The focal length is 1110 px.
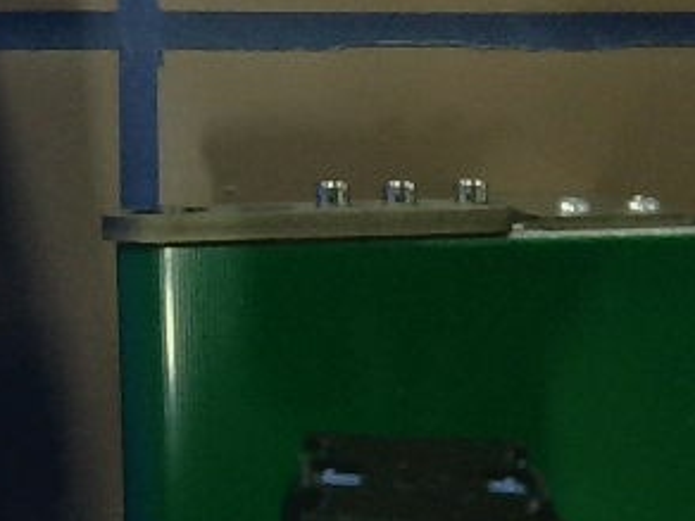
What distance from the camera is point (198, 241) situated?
22.4 centimetres

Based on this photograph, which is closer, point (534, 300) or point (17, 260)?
point (534, 300)

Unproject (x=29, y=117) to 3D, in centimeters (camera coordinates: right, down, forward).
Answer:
(-8.3, -3.7, 28.6)

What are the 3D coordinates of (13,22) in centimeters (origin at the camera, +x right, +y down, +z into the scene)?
(-8.6, -6.1, 28.2)

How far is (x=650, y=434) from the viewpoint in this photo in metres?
0.236

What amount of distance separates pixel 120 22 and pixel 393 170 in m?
0.081

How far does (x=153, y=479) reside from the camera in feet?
0.755

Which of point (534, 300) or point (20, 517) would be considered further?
point (20, 517)

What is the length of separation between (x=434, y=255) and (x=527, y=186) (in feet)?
0.264

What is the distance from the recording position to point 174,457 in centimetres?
22.9

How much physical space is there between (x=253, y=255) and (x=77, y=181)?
0.085m

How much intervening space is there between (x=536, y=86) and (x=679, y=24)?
0.136 feet

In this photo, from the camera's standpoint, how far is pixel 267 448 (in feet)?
0.754

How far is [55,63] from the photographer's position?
0.284m

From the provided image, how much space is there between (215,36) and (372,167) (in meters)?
0.054

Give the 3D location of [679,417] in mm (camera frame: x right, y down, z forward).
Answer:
(70, 33, 236)

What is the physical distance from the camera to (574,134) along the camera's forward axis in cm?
29.7

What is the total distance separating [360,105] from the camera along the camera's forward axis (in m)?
0.292

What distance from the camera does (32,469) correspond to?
0.984 ft

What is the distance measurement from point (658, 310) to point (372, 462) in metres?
0.090

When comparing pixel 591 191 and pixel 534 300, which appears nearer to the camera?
pixel 534 300
